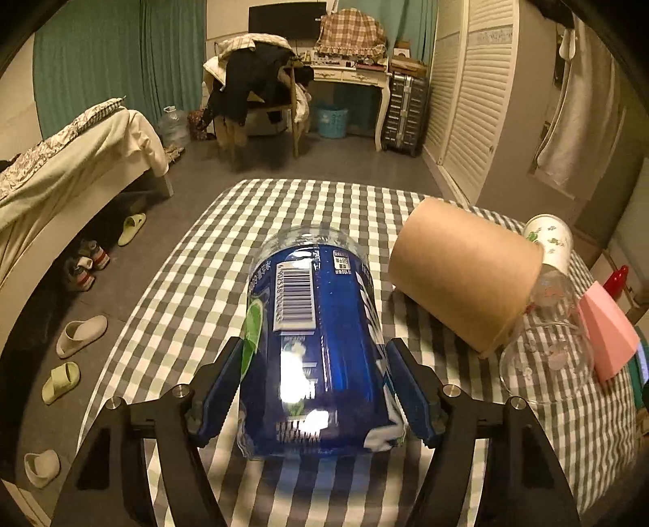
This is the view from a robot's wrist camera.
From this vantage point, how far off is the surface at [192, 338]? Measure in cm. Roughly 15.4 cm
Based on this photo, what's the distance between the surface at [366, 243] and the surface at [192, 338]? Measure in cm. Roughly 16.9 cm
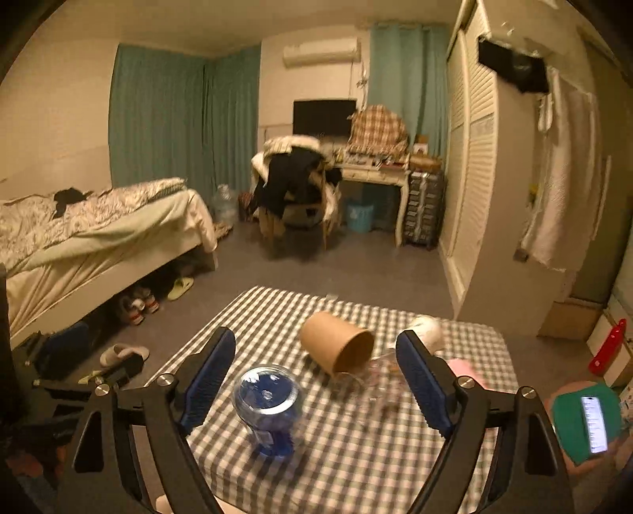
From this vantage point, how far off is the surface at [522, 288]? Measure in cm. Roughly 93.9 cm
Based on this photo, what's the distance between the surface at [332, 440] and the surface at [222, 176]? Measure in cm. Roughly 367.0 cm
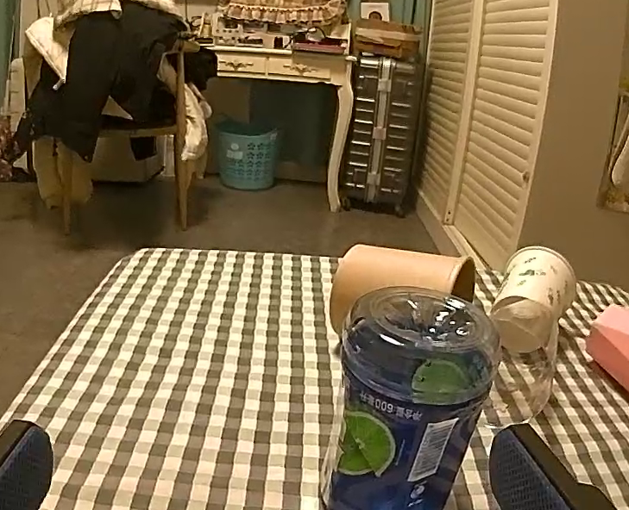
From this vantage point, how far off is the surface at [563, 229]? Measure in cm. Roughly 127.1 cm
Based on this photo, what's the distance between the surface at [613, 281] and the surface at [563, 229]? Measure in cm. Roughly 24.4 cm
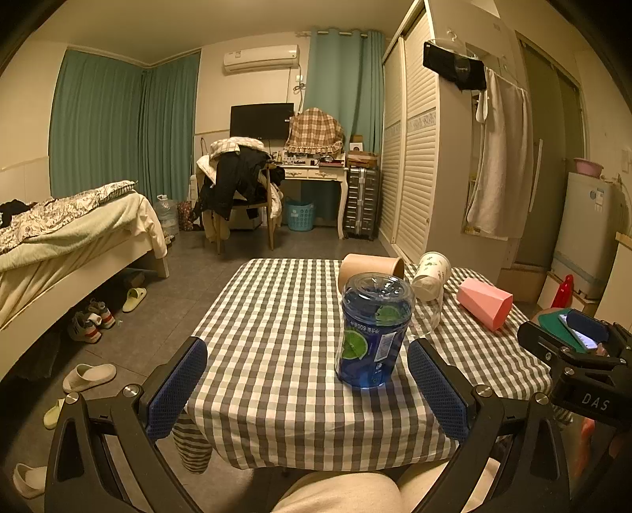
From this vantage point, how far off is the surface at [411, 311]? Measure in cm. Roughly 21.2 cm
Based on this photo, what's the distance between the surface at [121, 315] and the surface at [147, 167]? Measure in cm. Roughly 273.7 cm
